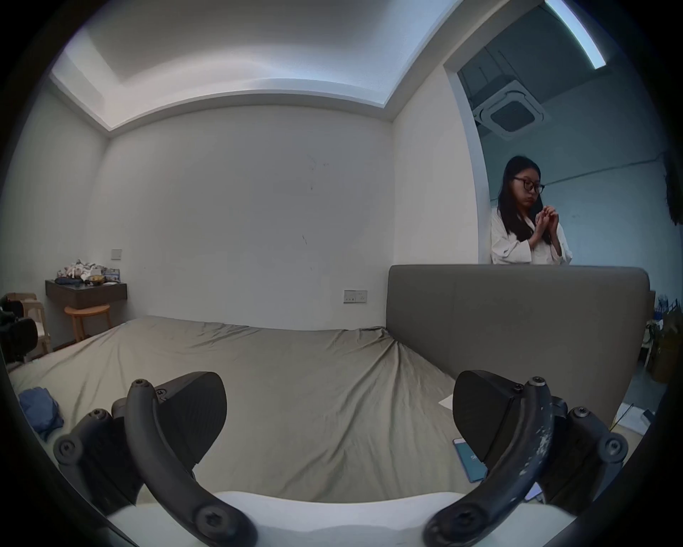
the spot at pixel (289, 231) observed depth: 4.5 ft
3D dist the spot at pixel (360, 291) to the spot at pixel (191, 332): 4.0 ft
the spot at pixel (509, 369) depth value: 1.5 ft
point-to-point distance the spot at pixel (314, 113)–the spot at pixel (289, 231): 3.6 ft
